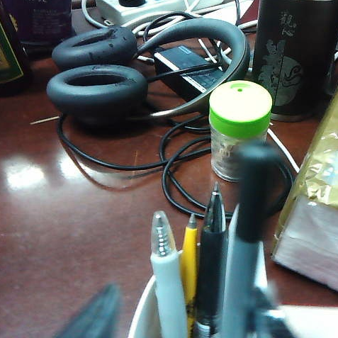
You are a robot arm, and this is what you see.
Input: In the direction the gripper is pointing, how far off is the dark travel mug near (296, 54)? Answer in inches.
Output: roughly 10.3 inches
Input: by how far is the dark travel mug near (296, 54) above or below the gripper axis in the wrist cam image
Answer in inches.
Output: up 0.5 inches
Input: Estimate the straight-line distance from the gripper tips to the green lid near (239, 128). Answer in inches.
Output: roughly 6.6 inches
Input: Compared with the jaws, is the dark travel mug near (296, 54) on the left or the right?
Output: right
